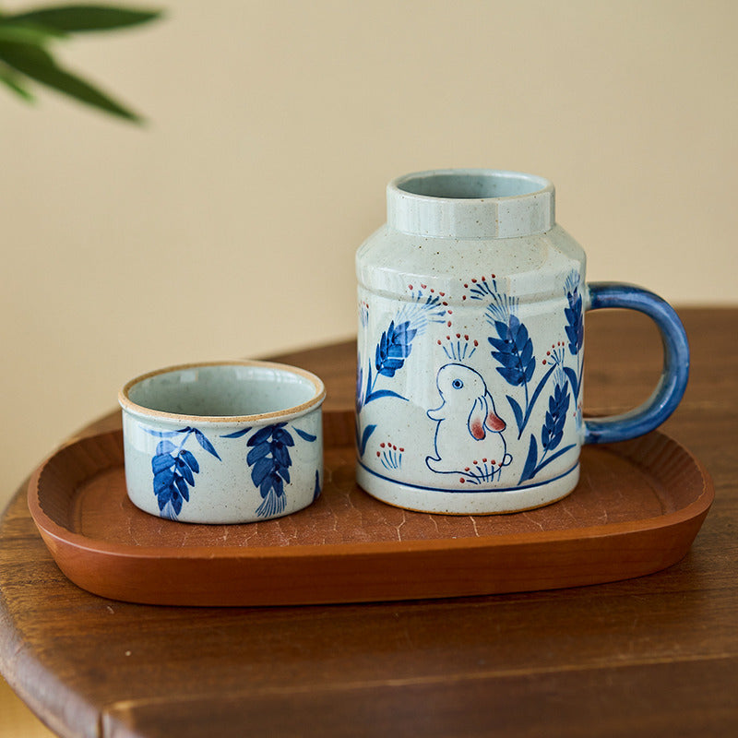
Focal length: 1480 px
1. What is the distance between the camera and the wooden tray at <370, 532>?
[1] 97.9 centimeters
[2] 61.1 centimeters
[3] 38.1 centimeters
2
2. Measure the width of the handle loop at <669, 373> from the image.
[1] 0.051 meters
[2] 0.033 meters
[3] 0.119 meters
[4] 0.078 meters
1
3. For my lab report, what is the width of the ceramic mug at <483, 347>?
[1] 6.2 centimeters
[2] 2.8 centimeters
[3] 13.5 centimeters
3
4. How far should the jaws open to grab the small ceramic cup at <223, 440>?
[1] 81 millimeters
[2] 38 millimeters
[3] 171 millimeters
1
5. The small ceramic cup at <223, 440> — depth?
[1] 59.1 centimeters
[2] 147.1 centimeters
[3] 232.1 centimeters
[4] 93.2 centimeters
1
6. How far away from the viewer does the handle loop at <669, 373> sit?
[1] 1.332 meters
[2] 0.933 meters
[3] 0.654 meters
3
